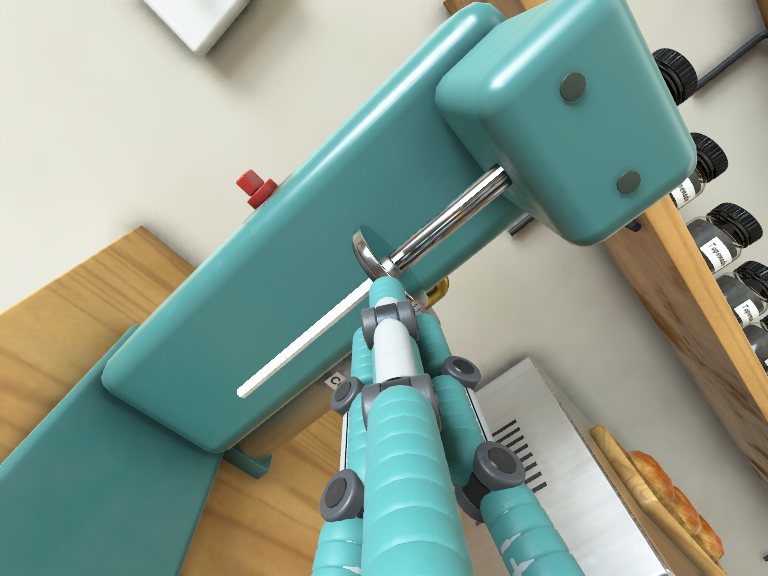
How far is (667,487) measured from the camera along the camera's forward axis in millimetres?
556

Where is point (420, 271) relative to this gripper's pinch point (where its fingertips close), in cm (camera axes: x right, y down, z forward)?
(2.3, -3.2, 13.5)

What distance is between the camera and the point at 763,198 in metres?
0.62

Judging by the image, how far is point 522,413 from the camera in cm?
62.9

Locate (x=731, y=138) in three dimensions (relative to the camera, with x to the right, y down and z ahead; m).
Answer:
(0.502, -0.216, 0.578)

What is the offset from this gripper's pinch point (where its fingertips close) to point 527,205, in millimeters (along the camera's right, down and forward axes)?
(74, -65, 45)

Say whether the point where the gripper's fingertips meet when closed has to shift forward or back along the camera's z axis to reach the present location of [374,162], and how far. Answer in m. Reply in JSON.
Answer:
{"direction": "forward", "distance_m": 0.097}

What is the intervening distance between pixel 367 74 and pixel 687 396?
0.85 metres

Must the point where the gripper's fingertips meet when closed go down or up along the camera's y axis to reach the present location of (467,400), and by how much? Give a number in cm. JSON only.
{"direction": "down", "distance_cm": 1.9}

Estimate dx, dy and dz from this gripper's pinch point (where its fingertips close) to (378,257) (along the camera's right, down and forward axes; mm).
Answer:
(-8, -35, 32)

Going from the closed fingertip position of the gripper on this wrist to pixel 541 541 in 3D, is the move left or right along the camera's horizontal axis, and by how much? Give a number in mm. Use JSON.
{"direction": "right", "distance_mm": 33}

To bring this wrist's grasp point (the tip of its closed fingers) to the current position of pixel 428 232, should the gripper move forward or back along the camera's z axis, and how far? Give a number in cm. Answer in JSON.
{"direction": "forward", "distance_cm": 4.2}

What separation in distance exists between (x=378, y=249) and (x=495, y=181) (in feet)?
0.23

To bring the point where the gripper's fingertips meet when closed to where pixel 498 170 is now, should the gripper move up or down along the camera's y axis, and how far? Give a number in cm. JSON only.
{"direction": "up", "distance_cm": 8.0}

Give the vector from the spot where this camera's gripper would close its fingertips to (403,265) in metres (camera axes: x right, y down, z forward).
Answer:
(0.006, -0.032, 0.048)

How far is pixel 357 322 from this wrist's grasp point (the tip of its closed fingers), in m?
0.15

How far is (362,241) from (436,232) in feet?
0.13

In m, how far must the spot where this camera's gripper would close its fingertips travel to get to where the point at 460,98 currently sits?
0.12

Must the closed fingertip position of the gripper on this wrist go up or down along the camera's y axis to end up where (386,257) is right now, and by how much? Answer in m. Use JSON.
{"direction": "up", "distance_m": 0.037}

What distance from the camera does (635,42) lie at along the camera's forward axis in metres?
0.15
